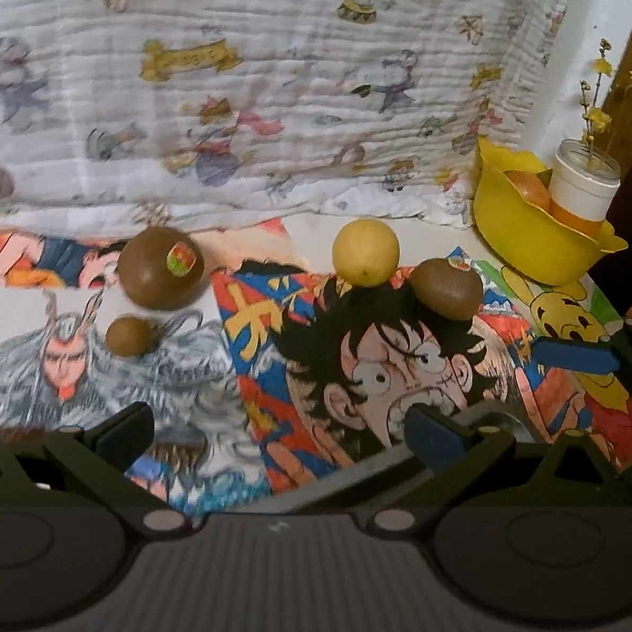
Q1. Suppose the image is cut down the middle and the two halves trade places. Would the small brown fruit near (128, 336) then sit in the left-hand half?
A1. No.

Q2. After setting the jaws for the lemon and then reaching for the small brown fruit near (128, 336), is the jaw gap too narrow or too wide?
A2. Too wide.

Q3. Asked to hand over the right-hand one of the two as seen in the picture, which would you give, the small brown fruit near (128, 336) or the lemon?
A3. The lemon.

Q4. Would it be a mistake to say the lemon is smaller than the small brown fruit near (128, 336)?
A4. Yes.

